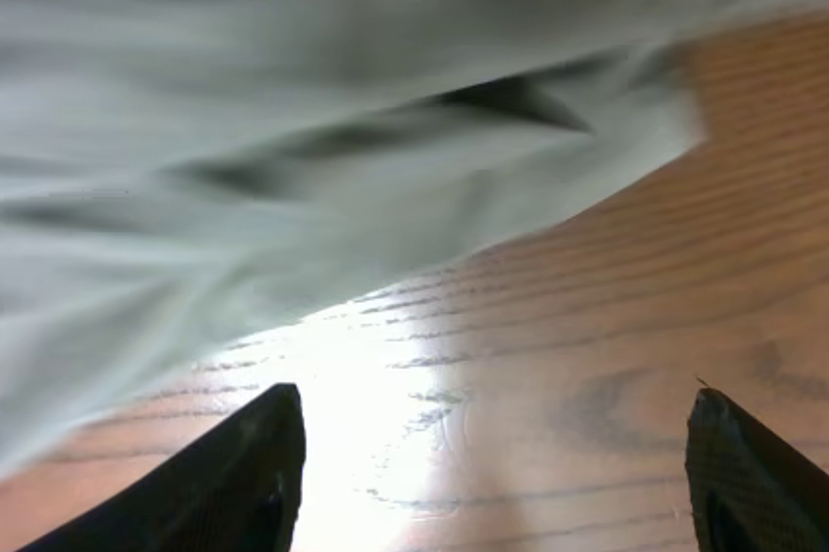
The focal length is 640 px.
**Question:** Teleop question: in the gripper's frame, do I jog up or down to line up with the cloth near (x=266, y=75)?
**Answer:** up

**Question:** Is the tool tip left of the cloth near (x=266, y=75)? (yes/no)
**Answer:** no

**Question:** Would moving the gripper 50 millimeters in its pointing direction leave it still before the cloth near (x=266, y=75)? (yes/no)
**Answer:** yes

